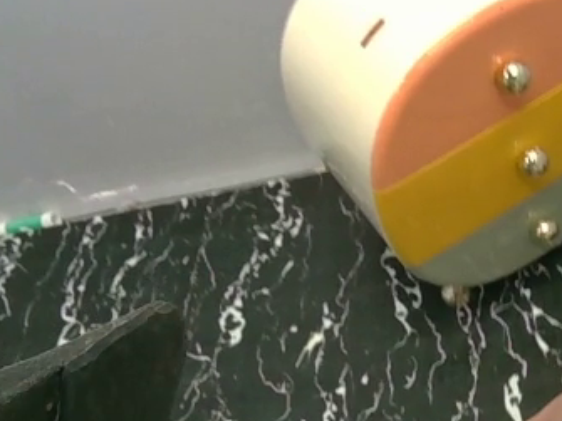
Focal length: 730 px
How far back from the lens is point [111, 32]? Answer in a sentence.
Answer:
The distance from the camera to point [111, 32] is 724 millimeters.
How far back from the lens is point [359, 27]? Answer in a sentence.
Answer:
The distance from the camera to point [359, 27] is 487 millimeters.
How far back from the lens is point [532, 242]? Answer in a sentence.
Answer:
The distance from the camera to point [532, 242] is 557 millimeters.
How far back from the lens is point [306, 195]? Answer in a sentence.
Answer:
The distance from the camera to point [306, 195] is 758 millimeters.
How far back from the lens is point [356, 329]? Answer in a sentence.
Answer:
The distance from the camera to point [356, 329] is 621 millimeters.
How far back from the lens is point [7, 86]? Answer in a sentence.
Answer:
The distance from the camera to point [7, 86] is 787 millimeters.
